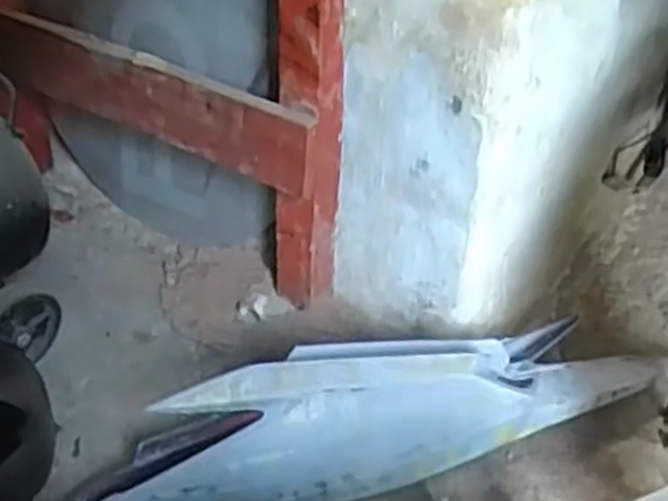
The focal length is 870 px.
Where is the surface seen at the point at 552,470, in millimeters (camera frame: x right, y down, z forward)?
(236, 237, 931)

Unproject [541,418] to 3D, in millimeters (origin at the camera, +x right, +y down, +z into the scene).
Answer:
(221, 179, 919)

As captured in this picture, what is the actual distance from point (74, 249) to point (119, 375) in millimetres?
232

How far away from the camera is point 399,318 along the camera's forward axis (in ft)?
3.382

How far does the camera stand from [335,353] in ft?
2.766

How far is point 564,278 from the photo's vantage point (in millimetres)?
1156

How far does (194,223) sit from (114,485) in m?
0.390

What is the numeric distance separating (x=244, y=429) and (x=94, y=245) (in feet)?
1.520

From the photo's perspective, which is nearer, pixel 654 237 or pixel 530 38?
pixel 530 38

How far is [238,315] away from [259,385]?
0.838 ft

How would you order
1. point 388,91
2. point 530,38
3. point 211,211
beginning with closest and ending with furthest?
point 530,38, point 388,91, point 211,211

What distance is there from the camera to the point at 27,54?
108.3 cm

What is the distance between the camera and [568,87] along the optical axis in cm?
93.8

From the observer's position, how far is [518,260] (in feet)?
3.450

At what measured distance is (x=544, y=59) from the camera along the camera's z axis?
841 millimetres

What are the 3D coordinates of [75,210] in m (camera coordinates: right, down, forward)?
(-0.362, -0.056, 1.219)

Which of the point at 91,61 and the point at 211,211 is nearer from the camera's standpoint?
the point at 91,61

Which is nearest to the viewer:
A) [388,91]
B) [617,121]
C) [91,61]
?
[388,91]

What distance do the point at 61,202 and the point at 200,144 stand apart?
13.70 inches

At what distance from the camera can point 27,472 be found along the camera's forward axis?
0.802 metres

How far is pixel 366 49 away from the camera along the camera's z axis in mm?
877

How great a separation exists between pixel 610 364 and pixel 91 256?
0.669 m

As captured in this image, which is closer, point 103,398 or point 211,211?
point 103,398
